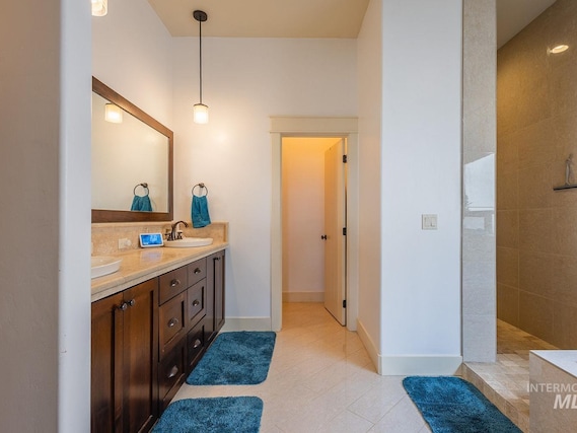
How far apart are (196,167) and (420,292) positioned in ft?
7.77

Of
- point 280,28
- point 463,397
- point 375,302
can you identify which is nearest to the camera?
point 463,397

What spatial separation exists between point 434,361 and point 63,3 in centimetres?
266

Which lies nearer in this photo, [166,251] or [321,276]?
[166,251]

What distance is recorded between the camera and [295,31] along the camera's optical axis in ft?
8.94

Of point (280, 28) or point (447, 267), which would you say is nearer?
point (447, 267)

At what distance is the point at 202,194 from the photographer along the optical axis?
9.38ft

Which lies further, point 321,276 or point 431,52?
point 321,276

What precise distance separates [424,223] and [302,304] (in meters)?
2.21

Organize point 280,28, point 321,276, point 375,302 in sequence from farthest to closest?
point 321,276 → point 280,28 → point 375,302

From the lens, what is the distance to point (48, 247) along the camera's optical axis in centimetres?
85

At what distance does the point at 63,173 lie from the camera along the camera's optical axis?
0.85m

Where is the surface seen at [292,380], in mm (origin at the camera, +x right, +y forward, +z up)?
(35, 1932, -1168)

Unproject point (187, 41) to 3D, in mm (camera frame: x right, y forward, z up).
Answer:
(-1035, 2860, 1808)

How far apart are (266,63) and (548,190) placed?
2.87 m

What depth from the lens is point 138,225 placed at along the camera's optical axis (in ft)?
7.54

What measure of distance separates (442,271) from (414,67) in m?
1.51

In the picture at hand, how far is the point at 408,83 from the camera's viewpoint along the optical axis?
196 centimetres

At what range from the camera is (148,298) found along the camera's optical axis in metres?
1.39

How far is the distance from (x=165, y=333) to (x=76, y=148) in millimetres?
1108

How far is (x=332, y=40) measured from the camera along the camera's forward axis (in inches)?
110

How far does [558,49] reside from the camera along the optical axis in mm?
2132

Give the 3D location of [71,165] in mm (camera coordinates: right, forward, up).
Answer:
(-663, 871, 156)
